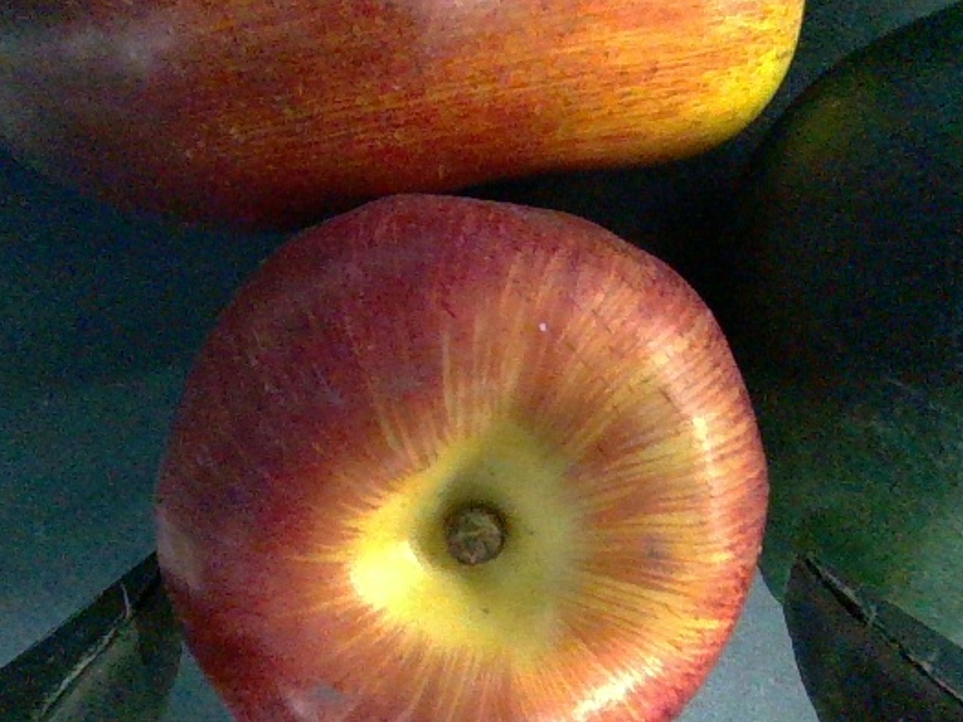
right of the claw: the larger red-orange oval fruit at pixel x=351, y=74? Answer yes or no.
No
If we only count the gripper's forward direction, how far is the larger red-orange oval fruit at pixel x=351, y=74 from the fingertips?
0.011 m
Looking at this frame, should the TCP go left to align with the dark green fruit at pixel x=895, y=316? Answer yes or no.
No
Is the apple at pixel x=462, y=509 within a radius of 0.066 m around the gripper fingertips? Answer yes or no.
Yes
